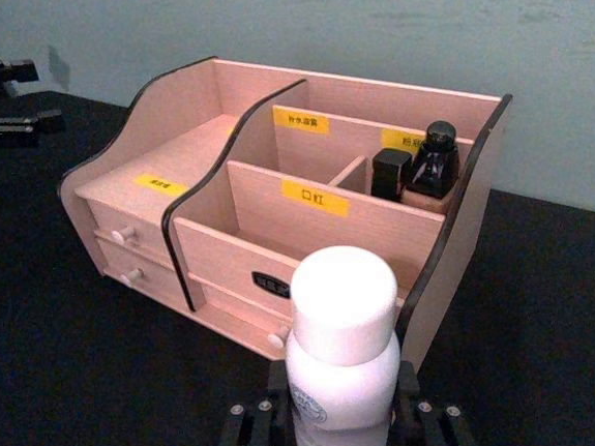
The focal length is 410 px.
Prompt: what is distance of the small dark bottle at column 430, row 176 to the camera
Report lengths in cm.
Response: Approximately 23.6 centimetres.

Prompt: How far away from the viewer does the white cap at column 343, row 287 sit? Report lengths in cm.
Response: Close to 12.6 centimetres.

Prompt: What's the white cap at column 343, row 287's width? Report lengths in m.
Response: I'd put it at 0.031 metres.

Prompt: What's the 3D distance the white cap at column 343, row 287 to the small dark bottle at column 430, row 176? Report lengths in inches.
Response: Close to 5.3 inches.

